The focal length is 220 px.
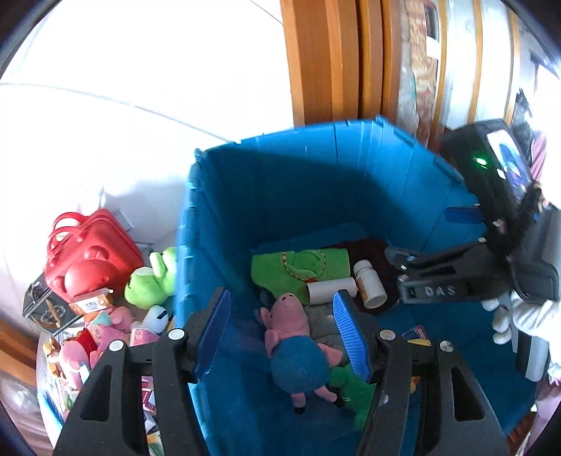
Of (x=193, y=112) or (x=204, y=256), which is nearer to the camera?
(x=204, y=256)

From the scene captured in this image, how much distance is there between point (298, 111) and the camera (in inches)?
21.78

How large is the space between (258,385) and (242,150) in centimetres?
38.5

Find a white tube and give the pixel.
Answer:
(330,291)

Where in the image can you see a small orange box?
[91, 302]

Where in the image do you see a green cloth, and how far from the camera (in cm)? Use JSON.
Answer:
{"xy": [297, 270], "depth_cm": 42.3}

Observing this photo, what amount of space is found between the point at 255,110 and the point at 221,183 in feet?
1.025

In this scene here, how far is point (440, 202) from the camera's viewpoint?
27.5 centimetres

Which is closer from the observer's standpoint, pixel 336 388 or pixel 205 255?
pixel 205 255

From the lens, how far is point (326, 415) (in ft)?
0.871

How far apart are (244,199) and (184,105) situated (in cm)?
30.9

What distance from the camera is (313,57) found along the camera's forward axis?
16.74 inches

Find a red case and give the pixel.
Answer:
(87,256)

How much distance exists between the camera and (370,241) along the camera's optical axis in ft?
1.573

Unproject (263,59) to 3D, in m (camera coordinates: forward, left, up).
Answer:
(0.459, 0.045, 0.506)

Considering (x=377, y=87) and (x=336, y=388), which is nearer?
(x=336, y=388)

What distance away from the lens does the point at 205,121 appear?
50.5 cm

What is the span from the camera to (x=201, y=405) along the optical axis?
104mm

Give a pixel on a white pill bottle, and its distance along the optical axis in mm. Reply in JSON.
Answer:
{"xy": [370, 284], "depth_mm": 394}

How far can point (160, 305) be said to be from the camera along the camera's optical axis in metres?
0.427

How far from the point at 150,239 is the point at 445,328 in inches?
32.22

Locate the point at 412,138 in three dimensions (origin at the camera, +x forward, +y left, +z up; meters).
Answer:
(0.303, -0.240, 0.177)

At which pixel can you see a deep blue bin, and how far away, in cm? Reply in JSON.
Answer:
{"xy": [315, 182], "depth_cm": 46.6}
